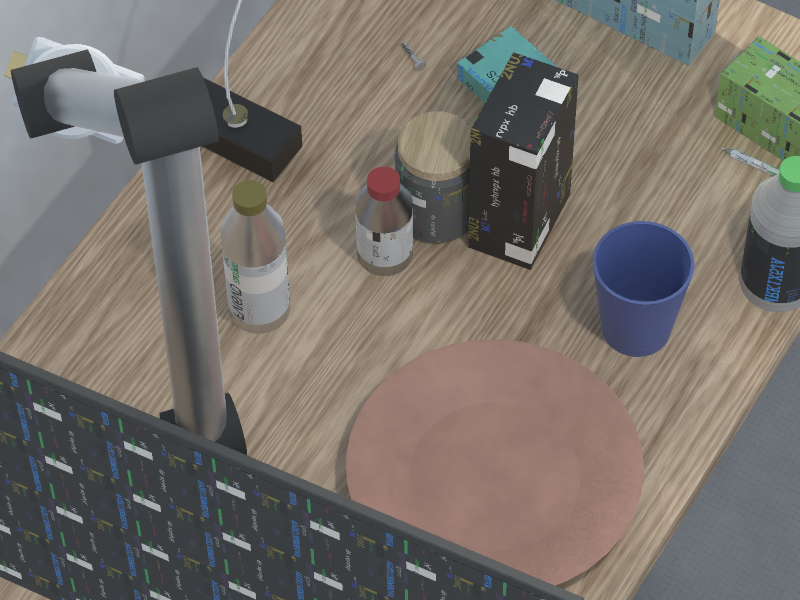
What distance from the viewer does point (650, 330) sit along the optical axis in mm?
2524

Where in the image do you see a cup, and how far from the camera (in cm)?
(643, 277), 257.7 cm

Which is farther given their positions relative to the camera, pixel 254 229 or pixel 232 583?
pixel 254 229

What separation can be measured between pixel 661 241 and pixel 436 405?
25.2 centimetres

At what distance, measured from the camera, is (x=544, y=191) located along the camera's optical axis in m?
2.560

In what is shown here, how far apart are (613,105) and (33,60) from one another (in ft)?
2.299

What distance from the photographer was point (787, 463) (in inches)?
141.63

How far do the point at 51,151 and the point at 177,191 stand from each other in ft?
2.763

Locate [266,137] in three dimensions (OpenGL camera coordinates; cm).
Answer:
(-12.7, 15.5, -267.1)

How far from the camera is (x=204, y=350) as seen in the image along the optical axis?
2.201m

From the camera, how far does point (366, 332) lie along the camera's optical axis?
101.92 inches

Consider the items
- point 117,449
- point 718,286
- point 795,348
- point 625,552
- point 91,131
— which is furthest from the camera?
point 795,348

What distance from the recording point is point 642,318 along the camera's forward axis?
8.204 ft

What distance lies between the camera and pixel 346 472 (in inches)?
97.52

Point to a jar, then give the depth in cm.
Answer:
(436,174), 255.3 cm

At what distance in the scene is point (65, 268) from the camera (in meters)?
2.632

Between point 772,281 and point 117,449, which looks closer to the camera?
point 117,449

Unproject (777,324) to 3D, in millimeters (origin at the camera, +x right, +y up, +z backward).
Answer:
(349, -23, -2590)

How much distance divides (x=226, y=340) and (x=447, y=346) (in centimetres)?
20.6
